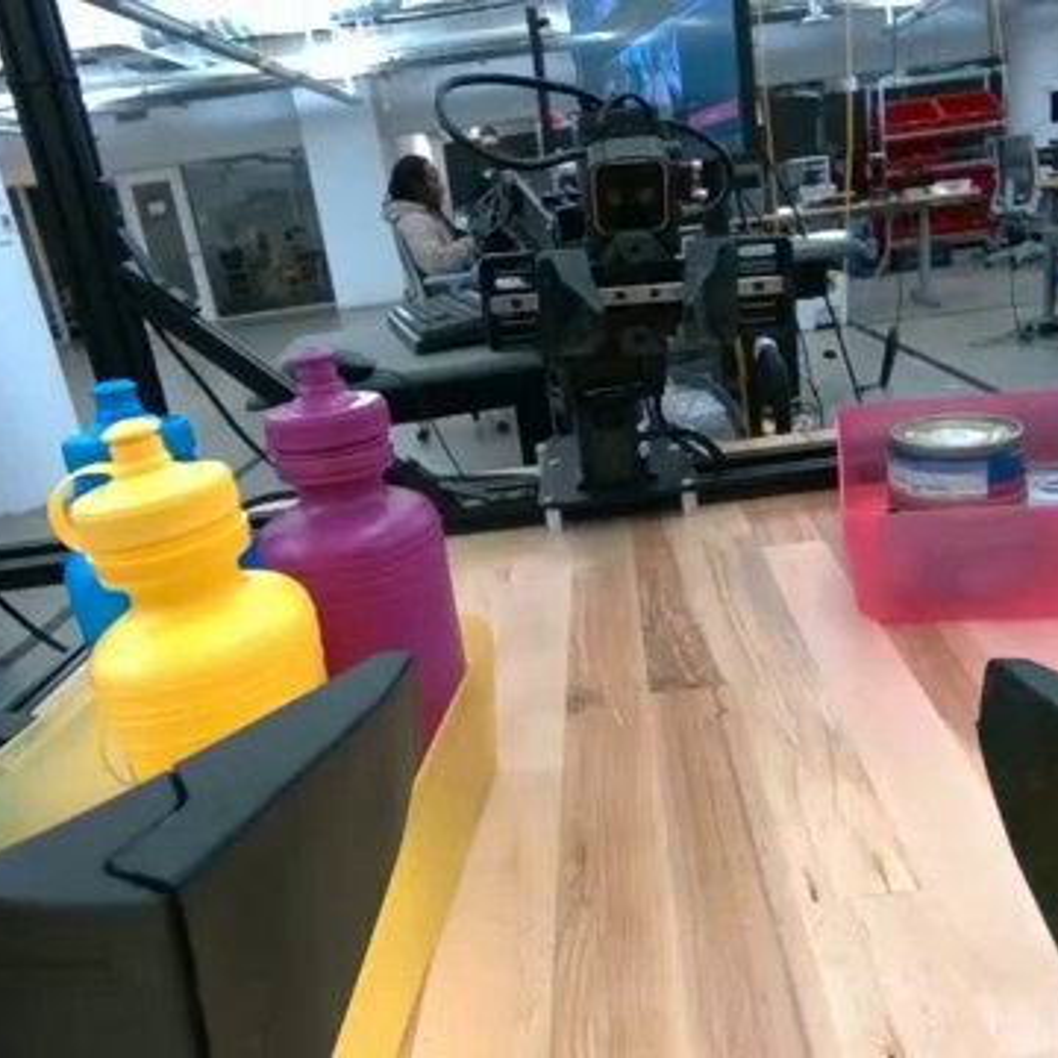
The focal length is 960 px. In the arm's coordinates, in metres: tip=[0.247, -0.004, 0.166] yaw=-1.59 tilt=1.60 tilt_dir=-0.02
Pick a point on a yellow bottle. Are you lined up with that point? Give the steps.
Yellow bottle: pixel (210, 656)
Where the gripper would land, going straight down: below the picture
Offset right in the picture ≈ -0.135 m
Offset up in the picture ≈ 0.153 m
Picture right, in the arm's axes = (cos(yaw), sin(yaw)) = (cos(-1.59), sin(-1.59)) = (-0.019, -1.000)
Picture up, in the arm's axes = (-sin(yaw), cos(yaw)) = (1.000, -0.019)
Move = offset right * picture right + offset up * picture up = -0.135 * (-0.019, -1.000) + 0.153 * (1.000, -0.019) = (0.156, 0.132) m
Target = tip + move = (0.247, -0.004) + (0.156, 0.132) = (0.403, 0.128) m
Length of the move = sqrt(0.156^2 + 0.132^2) = 0.204 m
Lined up (within 0.02 m)? 0.204 >= 0.02, so no
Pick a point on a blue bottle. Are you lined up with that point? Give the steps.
Blue bottle: pixel (77, 445)
Where the gripper would land, going straight down: below the picture
Offset right in the picture ≈ -0.223 m
Offset up in the picture ≈ 0.266 m
Picture right, in the arm's axes = (cos(yaw), sin(yaw)) = (cos(-1.59), sin(-1.59)) = (-0.019, -1.000)
Picture up, in the arm's axes = (-sin(yaw), cos(yaw)) = (1.000, -0.019)
Move = offset right * picture right + offset up * picture up = -0.223 * (-0.019, -1.000) + 0.266 * (1.000, -0.019) = (0.270, 0.218) m
Target = tip + move = (0.247, -0.004) + (0.270, 0.218) = (0.517, 0.214) m
Length of the move = sqrt(0.270^2 + 0.218^2) = 0.347 m
Lined up (within 0.02 m)? 0.347 >= 0.02, so no
